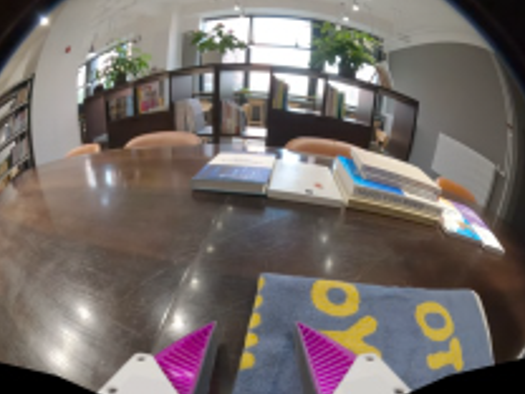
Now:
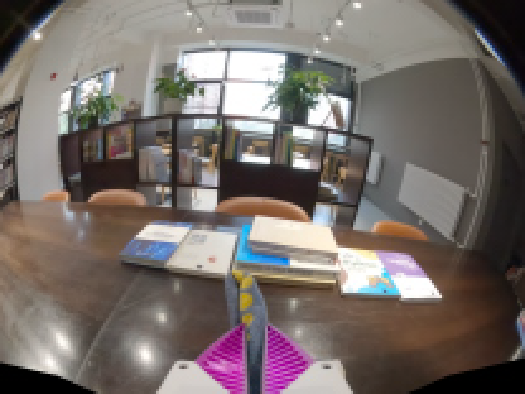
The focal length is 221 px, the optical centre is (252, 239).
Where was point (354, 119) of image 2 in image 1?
hidden
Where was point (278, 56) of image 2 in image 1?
[304, 24]
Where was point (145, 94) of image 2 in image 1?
[166, 61]
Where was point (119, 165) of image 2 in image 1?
[153, 119]
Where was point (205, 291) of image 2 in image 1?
[325, 219]
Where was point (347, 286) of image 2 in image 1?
[447, 225]
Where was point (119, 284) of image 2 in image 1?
[200, 213]
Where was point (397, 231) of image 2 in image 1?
[454, 189]
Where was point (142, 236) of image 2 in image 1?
[217, 162]
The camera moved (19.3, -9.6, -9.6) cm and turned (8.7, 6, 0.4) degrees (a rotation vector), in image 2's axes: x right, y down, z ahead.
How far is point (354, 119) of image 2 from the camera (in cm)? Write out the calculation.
In image 1: hidden, so can't triangulate
Estimated depth ≈ 495.4 cm
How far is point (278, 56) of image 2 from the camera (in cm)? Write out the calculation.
In image 1: (304, 24)
Lens distortion: too large to triangulate
Estimated depth ≈ 433.3 cm
